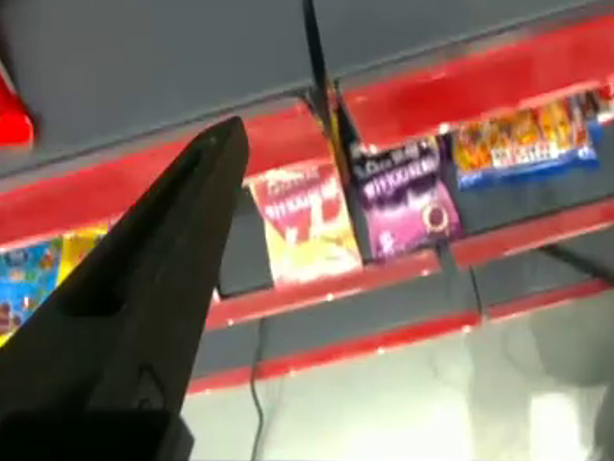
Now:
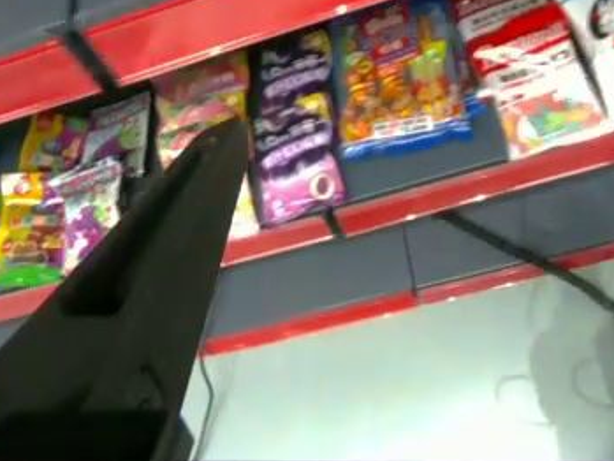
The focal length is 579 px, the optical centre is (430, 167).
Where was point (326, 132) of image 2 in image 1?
[433, 158]
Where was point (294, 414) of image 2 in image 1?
[352, 437]
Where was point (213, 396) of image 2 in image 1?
[263, 416]
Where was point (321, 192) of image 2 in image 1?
[434, 224]
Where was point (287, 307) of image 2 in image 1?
[344, 327]
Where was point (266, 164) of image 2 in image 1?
[368, 193]
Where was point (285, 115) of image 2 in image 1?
hidden
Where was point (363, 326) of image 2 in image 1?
[421, 343]
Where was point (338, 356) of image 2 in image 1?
[396, 375]
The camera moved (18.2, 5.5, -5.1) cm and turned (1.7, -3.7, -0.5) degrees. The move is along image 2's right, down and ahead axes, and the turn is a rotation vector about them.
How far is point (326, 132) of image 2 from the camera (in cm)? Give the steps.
In image 1: (433, 158)
Lens distortion: small
With the camera's turn undone = (433, 158) rotated by (-1.7, 3.7, 0.5) degrees = (470, 175)
Parallax in x = 470 - 326 = 144 px
Pixels from centre = 470 - 430 = 40 px
Depth = (focal length · move right - pixels from centre · move ahead) / parallax = (579 · 18.2 - 40 · (-5.1)) / 144 = (10537.8 - (-204)) / 144 = 10741.8 / 144 = 74.6 cm
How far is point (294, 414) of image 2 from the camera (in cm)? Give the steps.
In image 1: (352, 437)
Lens distortion: small
With the camera's turn undone = (352, 437) rotated by (-1.7, 3.7, 0.5) degrees = (387, 456)
Parallax in x = 387 - 294 = 93 px
Pixels from centre = 387 - 430 = -43 px
Depth = (focal length · move right - pixels from centre · move ahead) / parallax = (579 · 18.2 - (-43) · (-5.1)) / 93 = (10537.8 - 219.3) / 93 = 10318.5 / 93 = 111.0 cm
